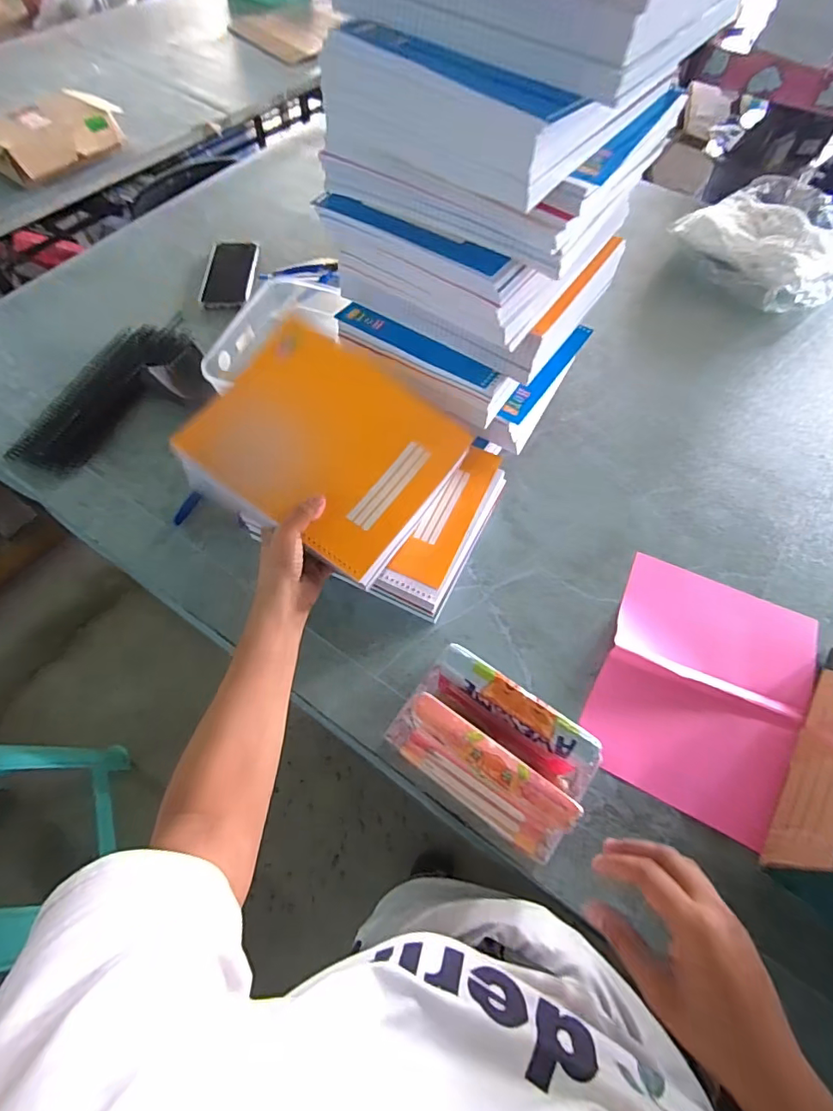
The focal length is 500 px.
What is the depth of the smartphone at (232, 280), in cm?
85.3
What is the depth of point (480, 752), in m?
0.412
